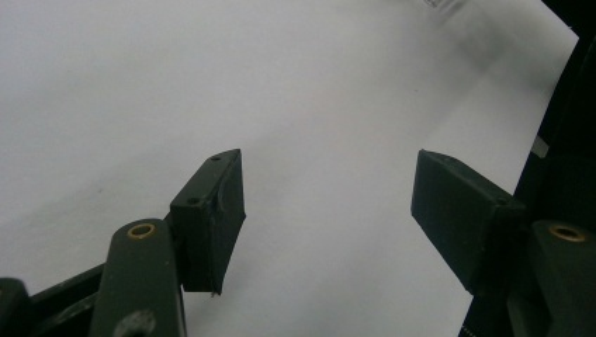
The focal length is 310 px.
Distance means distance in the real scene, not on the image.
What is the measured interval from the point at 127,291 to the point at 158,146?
11.5cm

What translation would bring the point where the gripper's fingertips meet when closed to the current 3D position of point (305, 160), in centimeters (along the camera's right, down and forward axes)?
(-0.5, -1.1, 7.1)

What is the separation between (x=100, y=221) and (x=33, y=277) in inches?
1.15

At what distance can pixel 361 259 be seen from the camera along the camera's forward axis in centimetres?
17.1

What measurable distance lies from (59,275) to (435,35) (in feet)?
1.102

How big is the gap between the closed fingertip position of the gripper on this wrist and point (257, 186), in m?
0.062

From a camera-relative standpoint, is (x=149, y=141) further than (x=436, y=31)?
No

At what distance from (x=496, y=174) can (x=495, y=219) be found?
210 mm

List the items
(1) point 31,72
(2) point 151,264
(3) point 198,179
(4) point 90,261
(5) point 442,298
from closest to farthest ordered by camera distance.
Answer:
(2) point 151,264 → (3) point 198,179 → (4) point 90,261 → (1) point 31,72 → (5) point 442,298

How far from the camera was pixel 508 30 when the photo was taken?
1.179 feet

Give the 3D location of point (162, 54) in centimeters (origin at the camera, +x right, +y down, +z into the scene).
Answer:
(-7.8, -6.6, 17.6)

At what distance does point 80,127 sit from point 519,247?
17.6 cm

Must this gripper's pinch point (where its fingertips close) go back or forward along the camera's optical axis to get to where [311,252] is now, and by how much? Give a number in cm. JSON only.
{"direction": "forward", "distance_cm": 4.9}

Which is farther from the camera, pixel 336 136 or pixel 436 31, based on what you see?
pixel 436 31

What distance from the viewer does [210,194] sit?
0.073 metres

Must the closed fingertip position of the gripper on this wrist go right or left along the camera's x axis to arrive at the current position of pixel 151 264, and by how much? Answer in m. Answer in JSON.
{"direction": "left", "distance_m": 0.039}

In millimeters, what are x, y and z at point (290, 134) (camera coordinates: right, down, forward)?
(-4, -21, 187)

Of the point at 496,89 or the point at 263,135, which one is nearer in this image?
the point at 263,135

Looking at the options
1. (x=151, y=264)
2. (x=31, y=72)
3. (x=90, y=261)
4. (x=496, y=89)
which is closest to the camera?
(x=151, y=264)

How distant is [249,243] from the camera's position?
0.152m

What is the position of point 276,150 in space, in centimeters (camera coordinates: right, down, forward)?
(-1.2, -1.0, 17.9)

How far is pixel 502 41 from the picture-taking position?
1.127ft

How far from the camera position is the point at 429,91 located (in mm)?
256

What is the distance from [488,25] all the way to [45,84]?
41.4 cm

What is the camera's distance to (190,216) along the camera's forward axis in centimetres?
6.9

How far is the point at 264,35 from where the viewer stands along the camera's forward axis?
0.212 metres

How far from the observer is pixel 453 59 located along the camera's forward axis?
0.950 ft
